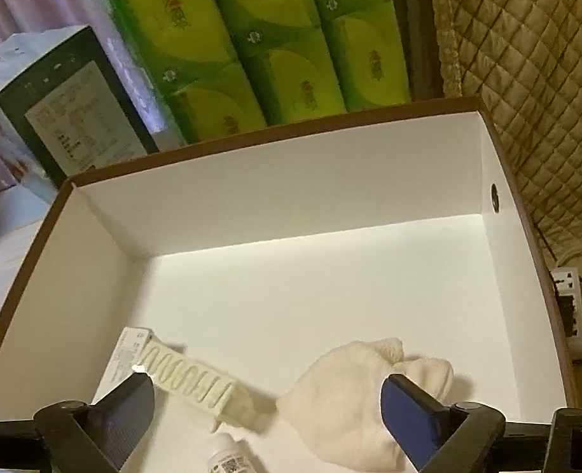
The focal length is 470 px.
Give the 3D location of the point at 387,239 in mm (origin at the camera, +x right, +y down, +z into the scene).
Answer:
(81, 2, 394)

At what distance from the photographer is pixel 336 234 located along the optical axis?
41.3 cm

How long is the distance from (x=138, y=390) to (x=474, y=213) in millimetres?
336

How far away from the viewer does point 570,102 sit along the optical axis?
0.546 meters

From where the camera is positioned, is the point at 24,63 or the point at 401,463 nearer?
the point at 401,463

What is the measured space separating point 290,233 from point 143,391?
308mm

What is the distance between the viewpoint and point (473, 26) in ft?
1.589

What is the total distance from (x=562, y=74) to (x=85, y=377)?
64.1 centimetres

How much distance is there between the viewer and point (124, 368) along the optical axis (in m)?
0.328

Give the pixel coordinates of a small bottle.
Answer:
[235, 465]

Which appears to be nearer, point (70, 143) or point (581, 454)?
point (581, 454)

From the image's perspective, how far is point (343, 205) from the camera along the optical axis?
15.35 inches

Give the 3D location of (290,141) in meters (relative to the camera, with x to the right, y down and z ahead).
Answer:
(0.000, -0.069, 0.344)

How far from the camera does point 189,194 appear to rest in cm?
39.1

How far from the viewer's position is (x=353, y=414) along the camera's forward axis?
27.0 cm

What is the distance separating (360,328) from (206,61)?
0.261 metres

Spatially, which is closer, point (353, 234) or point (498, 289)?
point (498, 289)

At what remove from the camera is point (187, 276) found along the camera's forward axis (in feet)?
1.411
